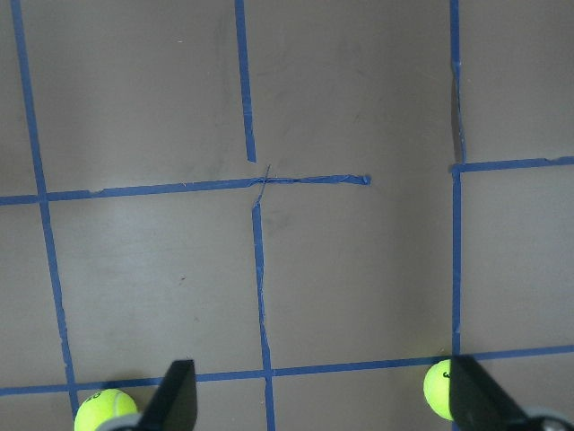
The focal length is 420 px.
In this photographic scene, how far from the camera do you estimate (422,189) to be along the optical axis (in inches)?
19.44

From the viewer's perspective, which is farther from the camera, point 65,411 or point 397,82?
point 65,411

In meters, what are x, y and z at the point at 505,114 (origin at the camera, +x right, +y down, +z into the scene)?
(0.252, -0.119, 0.483)

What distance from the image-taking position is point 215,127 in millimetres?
477

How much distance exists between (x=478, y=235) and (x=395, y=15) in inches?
10.76

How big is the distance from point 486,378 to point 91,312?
48.9cm

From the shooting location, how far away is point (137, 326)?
0.510 metres

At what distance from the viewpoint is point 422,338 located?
52.2 cm

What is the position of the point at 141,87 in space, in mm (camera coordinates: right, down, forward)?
(-166, -146, 468)

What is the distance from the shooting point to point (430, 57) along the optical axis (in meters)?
0.471

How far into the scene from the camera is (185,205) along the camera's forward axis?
0.490 m

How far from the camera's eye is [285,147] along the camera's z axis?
0.482 meters

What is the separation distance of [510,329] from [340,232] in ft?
0.824

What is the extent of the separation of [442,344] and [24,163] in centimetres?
54.6

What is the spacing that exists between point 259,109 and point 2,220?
0.328 metres

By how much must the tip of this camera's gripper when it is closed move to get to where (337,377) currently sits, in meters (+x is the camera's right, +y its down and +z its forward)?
(0.050, 0.145, 0.367)

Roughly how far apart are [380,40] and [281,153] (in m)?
0.167

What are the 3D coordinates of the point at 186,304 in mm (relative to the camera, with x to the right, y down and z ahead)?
(-124, 107, 508)

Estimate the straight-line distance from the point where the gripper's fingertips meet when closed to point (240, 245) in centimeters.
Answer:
34.6

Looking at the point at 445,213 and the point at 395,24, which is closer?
the point at 395,24

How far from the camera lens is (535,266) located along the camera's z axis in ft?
1.678

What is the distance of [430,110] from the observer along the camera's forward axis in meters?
0.480

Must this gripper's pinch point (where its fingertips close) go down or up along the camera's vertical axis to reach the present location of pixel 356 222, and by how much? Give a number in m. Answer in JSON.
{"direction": "up", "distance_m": 0.052}

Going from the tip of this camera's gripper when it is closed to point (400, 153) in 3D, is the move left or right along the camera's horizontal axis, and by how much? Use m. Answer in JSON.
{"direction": "right", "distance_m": 0.119}

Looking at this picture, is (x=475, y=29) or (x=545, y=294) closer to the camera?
(x=475, y=29)
